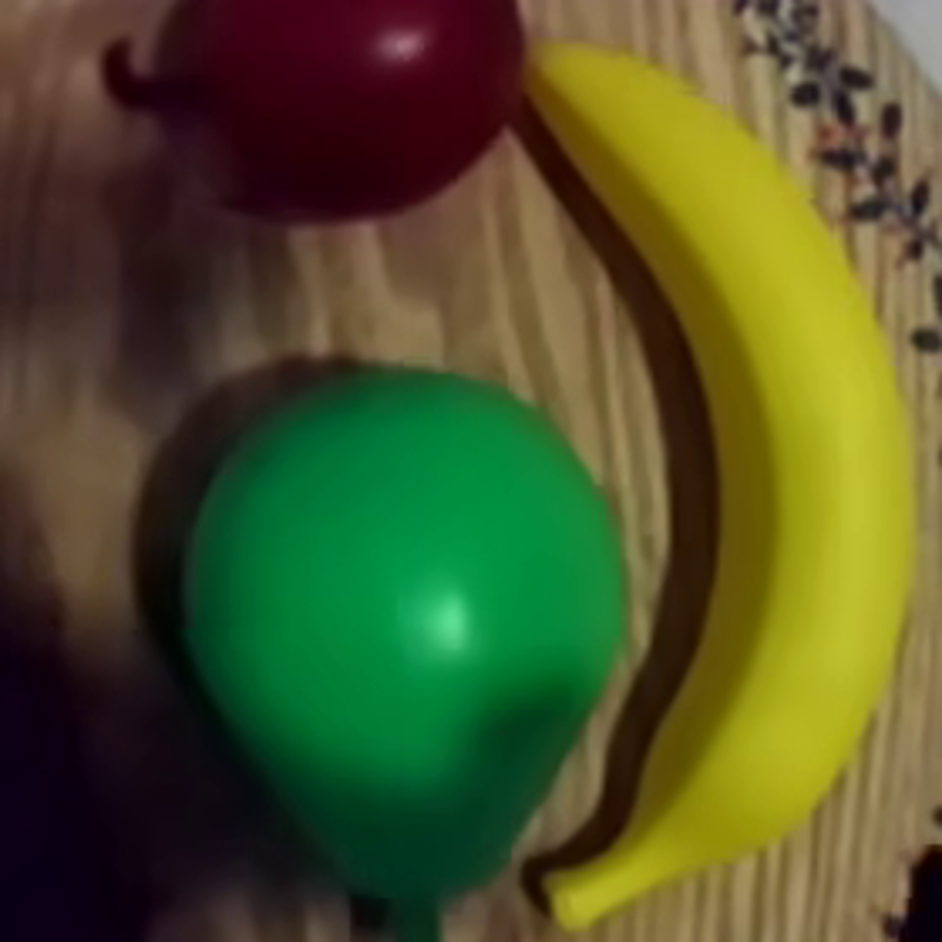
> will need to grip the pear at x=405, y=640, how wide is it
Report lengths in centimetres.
6.3
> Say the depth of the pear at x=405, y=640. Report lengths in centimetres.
17.1
